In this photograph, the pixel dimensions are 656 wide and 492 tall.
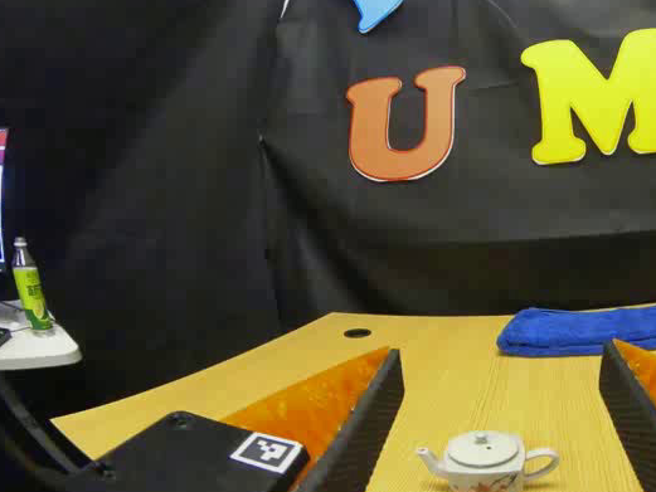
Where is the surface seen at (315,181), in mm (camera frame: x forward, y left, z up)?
(985, 34, 175)

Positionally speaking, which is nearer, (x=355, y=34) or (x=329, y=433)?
(x=329, y=433)

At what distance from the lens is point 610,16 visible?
1.732 feet

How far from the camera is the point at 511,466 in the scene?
7.89 inches

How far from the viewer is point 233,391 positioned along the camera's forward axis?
509 mm

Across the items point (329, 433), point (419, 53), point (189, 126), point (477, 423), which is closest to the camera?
point (329, 433)

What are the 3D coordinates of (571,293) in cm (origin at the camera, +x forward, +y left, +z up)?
(65.5, -45.0, -12.0)

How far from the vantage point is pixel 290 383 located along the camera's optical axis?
21.20 inches

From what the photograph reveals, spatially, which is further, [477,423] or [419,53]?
[419,53]

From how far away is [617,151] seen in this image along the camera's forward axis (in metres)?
0.561

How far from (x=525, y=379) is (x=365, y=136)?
27.76 inches

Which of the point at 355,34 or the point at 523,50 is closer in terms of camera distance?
the point at 523,50

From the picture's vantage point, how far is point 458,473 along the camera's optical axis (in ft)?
0.691

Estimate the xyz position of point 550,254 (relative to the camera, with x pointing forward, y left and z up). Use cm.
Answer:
(66.3, -41.2, -2.8)

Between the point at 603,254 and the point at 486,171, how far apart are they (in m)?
0.302

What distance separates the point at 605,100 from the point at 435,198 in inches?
16.55

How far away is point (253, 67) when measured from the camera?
102.6cm

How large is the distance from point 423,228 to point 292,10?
890 millimetres

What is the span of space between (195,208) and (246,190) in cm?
15.4

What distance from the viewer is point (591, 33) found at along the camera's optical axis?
561mm

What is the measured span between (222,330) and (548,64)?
1.012 meters

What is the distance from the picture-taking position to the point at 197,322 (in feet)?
3.049

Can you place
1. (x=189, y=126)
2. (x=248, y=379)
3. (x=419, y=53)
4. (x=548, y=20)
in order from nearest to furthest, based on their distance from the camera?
(x=248, y=379) < (x=548, y=20) < (x=419, y=53) < (x=189, y=126)
